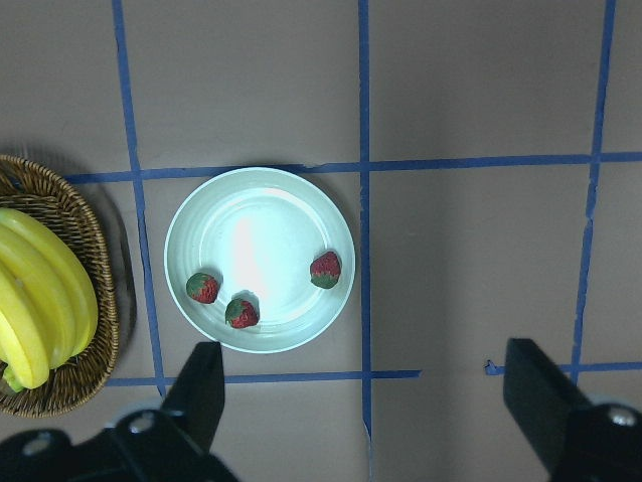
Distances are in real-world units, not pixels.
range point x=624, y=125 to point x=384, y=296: 30.2 cm
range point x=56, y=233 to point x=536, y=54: 52.2 cm
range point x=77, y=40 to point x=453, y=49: 36.7 cm
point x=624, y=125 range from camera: 47.3 cm
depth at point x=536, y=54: 45.8 cm
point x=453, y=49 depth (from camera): 45.8 cm
